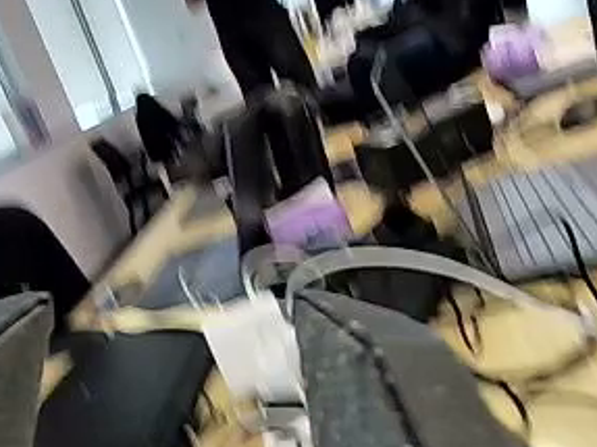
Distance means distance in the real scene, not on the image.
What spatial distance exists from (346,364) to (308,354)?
0.055ft

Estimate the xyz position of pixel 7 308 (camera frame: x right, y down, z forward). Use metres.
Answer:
(-0.040, 0.012, 0.080)

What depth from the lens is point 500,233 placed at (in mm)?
820

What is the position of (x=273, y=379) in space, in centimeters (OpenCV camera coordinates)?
(-2.2, 13.8, 55.7)

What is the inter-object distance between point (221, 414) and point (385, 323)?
58.9 cm

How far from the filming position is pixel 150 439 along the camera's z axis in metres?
0.585

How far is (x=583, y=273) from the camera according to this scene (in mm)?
697

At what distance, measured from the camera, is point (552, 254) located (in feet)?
2.405

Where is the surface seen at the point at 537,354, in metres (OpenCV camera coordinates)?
(0.202, 0.115, 0.594)

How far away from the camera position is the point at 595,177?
2.960 ft

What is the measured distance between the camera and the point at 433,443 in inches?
2.51

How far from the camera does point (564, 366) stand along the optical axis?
56.2 centimetres

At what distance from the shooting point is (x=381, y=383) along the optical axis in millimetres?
71

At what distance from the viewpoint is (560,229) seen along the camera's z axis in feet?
2.578
